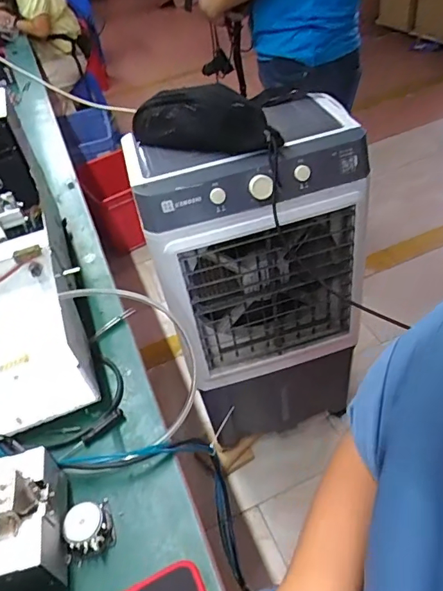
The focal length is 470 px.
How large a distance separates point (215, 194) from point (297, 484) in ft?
2.71

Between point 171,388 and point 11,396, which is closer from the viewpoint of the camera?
point 11,396

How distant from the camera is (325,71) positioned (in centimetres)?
123.7

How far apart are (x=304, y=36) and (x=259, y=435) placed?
1.06 meters

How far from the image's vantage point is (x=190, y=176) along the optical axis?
785mm

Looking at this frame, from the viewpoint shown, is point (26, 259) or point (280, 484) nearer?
point (26, 259)

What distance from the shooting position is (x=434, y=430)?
29.8 cm

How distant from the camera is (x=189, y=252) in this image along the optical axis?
81.9 cm

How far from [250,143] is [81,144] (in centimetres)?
159.4

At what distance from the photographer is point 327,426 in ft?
4.23

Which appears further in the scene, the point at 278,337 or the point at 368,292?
the point at 368,292

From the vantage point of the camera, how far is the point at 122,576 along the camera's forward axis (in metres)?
0.48

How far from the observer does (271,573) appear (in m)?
1.07

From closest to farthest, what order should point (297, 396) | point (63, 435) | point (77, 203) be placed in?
point (63, 435), point (77, 203), point (297, 396)

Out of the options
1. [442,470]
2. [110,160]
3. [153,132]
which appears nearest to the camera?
[442,470]

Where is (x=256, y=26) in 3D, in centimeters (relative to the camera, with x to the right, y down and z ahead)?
(9.3, -71.3, 123.4)

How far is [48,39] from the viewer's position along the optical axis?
91.66 inches

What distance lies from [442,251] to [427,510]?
152.5cm

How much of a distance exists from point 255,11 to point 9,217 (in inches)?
36.17

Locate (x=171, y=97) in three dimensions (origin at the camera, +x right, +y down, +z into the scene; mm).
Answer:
(-85, -333, 783)

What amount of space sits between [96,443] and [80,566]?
0.14 m

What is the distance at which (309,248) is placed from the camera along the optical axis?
0.88 meters

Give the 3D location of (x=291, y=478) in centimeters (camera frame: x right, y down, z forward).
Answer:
(18.4, 48.4, 123.2)
